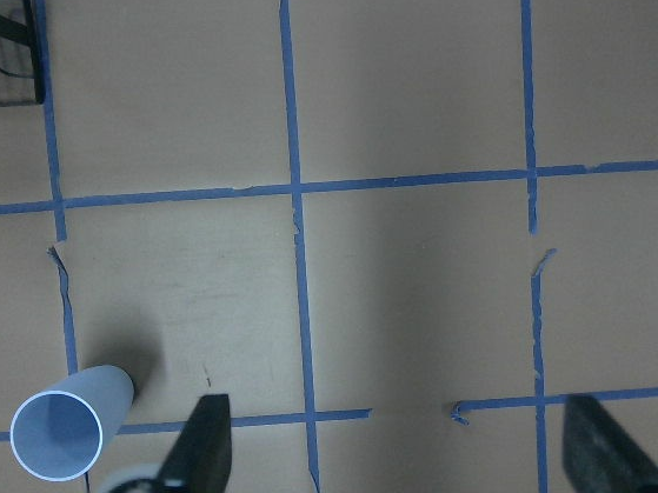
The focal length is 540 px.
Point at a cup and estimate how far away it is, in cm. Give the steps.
Location: (62, 427)
Edge pixels: (54, 383), (96, 460)
Size in the image = sqrt((96 - 54)^2 + (460 - 383)^2) = 88 px
Real size: about 7.7 cm
Depth = focal length * real size / size in the image = 540 * 7.7 / 88 = 47.2 cm
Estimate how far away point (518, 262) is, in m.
0.558
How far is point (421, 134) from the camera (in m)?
0.549
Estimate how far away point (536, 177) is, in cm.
55.3
